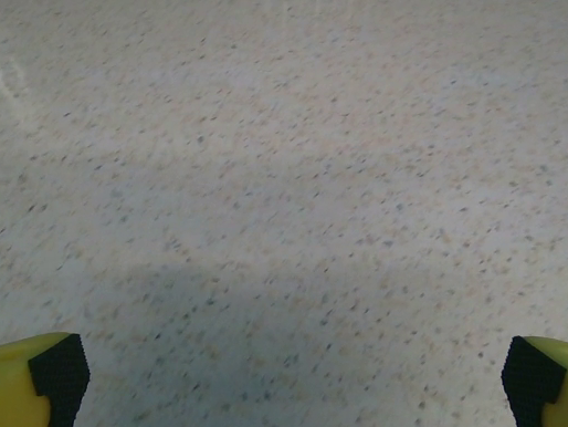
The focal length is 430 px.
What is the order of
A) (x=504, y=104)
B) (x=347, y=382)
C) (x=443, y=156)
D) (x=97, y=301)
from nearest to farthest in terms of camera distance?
(x=347, y=382)
(x=97, y=301)
(x=443, y=156)
(x=504, y=104)

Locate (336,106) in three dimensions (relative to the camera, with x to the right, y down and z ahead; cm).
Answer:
(3.6, -7.2, 29.0)

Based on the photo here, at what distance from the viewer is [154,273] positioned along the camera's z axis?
0.694 ft

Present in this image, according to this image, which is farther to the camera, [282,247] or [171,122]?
[171,122]

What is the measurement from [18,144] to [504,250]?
0.29m

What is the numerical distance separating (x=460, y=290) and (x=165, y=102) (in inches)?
8.53

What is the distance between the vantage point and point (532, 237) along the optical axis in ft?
0.75

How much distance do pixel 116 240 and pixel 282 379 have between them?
4.33 inches

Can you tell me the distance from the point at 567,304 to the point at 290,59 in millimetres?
239

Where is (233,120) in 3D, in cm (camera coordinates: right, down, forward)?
(-3.3, -6.1, 28.0)

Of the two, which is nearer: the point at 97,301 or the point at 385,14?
the point at 97,301

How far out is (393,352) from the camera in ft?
0.62

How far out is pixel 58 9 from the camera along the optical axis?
0.36 meters

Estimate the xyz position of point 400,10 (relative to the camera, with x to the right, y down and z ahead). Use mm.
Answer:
(103, -179, 371)

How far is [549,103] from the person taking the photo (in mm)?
296

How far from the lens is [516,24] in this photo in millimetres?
360

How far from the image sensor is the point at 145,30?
345 mm

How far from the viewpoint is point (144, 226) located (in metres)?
0.23

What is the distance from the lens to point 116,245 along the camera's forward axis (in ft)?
0.73

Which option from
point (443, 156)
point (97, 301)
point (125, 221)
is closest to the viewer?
point (97, 301)

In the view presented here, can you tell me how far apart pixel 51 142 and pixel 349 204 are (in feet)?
0.61

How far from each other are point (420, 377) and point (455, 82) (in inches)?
8.61

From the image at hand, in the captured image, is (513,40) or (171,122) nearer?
(171,122)
